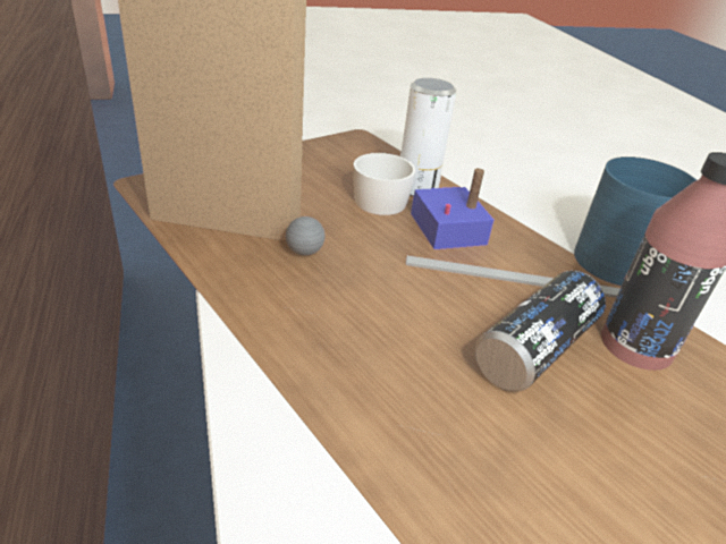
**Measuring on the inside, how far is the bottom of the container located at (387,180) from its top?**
4.4 cm.

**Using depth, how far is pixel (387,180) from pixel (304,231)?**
13.0 cm.

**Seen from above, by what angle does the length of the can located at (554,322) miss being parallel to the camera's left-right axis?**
46°.

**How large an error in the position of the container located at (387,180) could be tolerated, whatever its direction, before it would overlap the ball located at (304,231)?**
9.0 cm.

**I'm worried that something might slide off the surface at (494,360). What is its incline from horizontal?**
90°.

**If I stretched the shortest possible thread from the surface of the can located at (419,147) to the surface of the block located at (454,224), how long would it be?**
3.2 cm.

